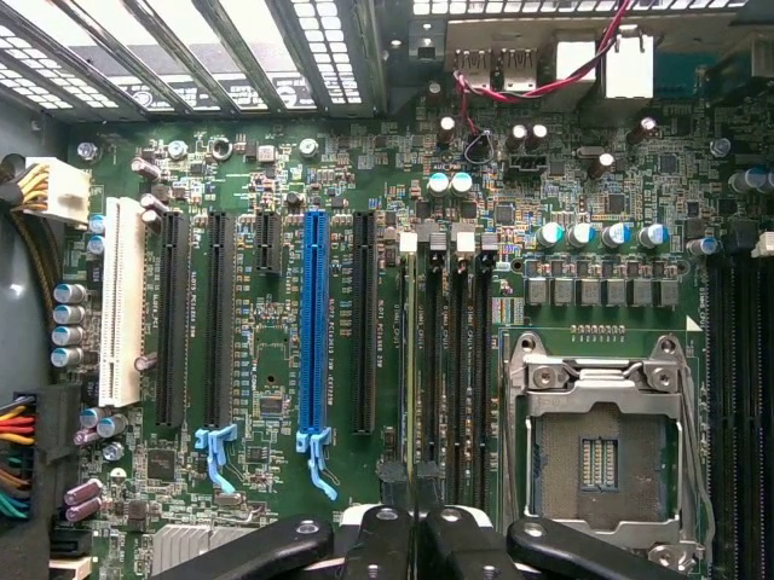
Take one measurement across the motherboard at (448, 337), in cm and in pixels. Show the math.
True size ≈ 27.9 cm
Endpoints: (60, 339), (733, 337)
Apparent size = √((733 − 60)² + (339 − 337)²) = 673 px
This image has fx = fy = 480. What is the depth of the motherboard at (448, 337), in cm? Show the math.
Depth = focal length × true size ÷ apparent size = 480 × 27.9 ÷ 673 = 19.9 cm
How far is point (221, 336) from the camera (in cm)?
20.1
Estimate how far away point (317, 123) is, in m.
0.21
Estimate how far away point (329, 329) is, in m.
0.20
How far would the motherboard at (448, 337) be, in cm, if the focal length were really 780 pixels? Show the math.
Depth = focal length × true size ÷ apparent size = 780 × 27.9 ÷ 673 = 32.3 cm
